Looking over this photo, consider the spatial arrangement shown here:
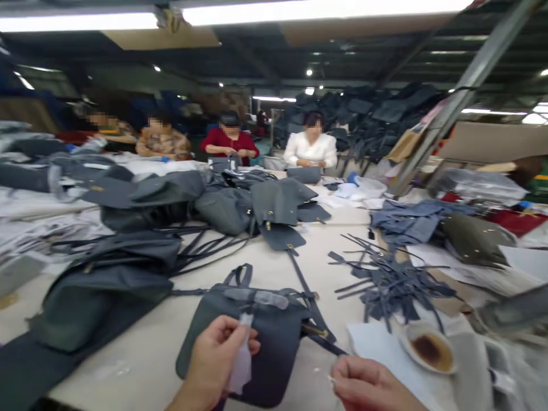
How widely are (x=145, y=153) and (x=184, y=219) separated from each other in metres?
1.368

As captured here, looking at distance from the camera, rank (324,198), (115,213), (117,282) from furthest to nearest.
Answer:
(324,198)
(115,213)
(117,282)

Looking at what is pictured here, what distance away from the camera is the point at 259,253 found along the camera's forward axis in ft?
2.458

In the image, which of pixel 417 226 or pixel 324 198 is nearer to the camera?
pixel 417 226

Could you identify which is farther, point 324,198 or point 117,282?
point 324,198

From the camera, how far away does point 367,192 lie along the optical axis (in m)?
1.276

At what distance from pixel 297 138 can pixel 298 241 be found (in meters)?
1.268

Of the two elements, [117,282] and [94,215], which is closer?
[117,282]

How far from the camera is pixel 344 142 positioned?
7.056 ft

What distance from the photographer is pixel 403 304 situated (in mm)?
551

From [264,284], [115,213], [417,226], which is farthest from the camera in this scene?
[417,226]

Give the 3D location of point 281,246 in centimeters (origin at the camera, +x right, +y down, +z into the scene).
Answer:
(3.5, 23.3, 76.5)

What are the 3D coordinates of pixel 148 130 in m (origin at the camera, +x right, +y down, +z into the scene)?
(-1.122, -0.890, 1.602)

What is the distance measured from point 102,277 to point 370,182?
1.445m

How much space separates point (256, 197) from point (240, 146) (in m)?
1.216

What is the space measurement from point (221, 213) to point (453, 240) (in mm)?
994

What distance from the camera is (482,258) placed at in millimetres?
646

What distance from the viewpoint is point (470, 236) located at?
71.5cm

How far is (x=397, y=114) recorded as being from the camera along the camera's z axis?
69.80 inches

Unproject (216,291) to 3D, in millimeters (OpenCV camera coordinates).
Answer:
(-116, 234, 370)

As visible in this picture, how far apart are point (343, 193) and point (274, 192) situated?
0.679 metres

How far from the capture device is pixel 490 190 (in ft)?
3.862

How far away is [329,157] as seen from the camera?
1.590 meters
